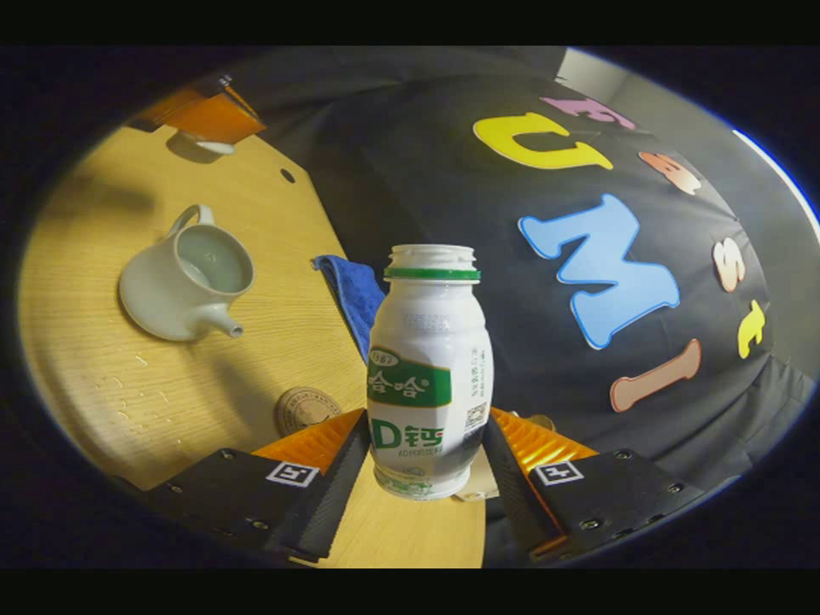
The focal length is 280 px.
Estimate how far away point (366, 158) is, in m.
0.565
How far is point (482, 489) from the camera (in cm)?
32.4
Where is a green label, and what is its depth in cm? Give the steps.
Pixel: (408, 383)
Edge pixels: (367, 373), (450, 385)
Apparent size = sqrt((450 - 367)**2 + (385 - 373)**2) = 84 px
True size ~ 3.4 cm
Depth = focal length * true size / apparent size = 280 * 3.4 / 84 = 11.3 cm
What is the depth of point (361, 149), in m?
0.565
